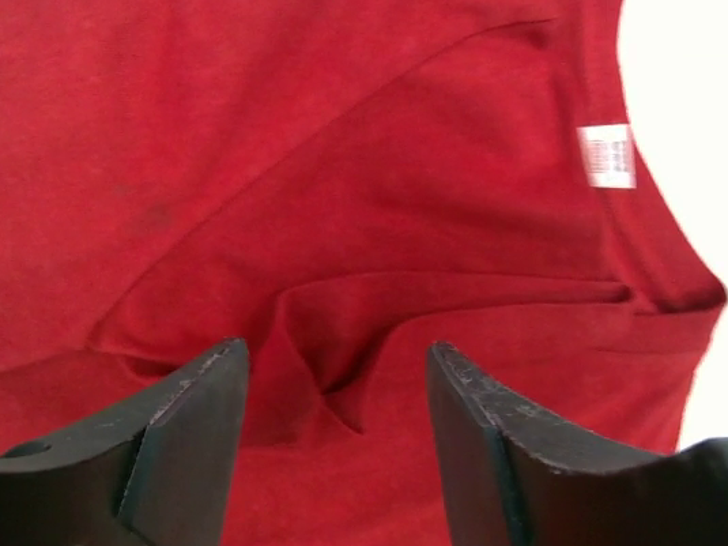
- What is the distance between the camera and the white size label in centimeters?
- The camera is 22.8 centimeters from the white size label.
